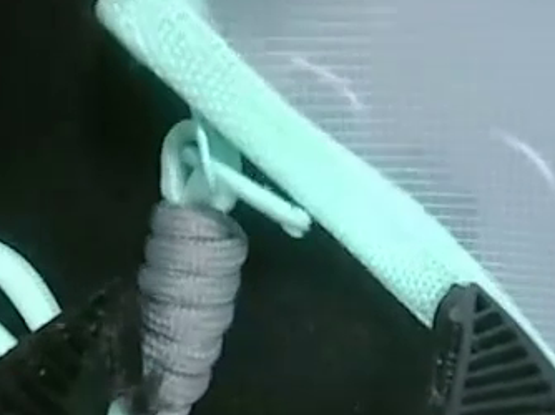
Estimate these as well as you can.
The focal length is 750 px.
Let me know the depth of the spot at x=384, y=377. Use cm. ~13.7cm.
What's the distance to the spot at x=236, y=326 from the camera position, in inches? ~5.2in.
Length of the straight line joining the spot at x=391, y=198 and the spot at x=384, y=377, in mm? ~35mm.
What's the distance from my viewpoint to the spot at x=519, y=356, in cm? ~10.4cm.
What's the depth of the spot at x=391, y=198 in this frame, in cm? ~12.4cm.
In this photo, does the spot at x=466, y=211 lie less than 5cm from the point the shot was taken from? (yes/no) No.
